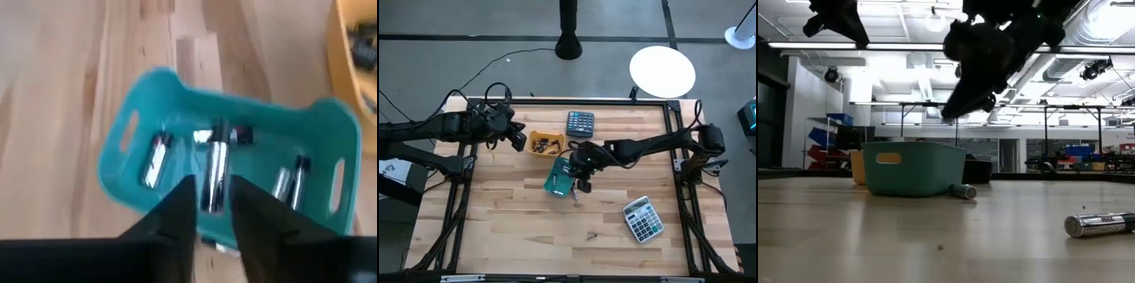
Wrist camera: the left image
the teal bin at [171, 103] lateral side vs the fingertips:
left
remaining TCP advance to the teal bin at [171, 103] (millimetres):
122
